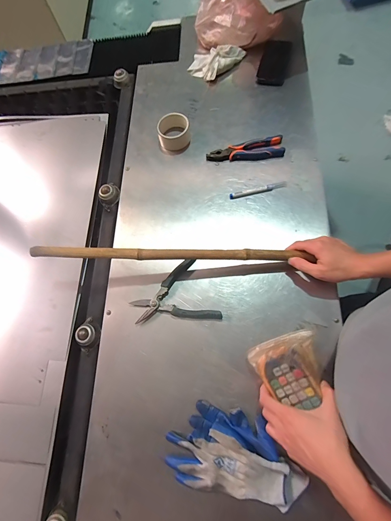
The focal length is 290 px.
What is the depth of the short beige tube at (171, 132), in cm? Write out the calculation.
Opposite edges: (174, 112), (174, 153)
Real span ≈ 11.4 cm
Span in pixels = 153 - 112 = 41 px
Distance = focal length · real span / span in pixels = 290 · 11.4 / 41 = 80.6 cm
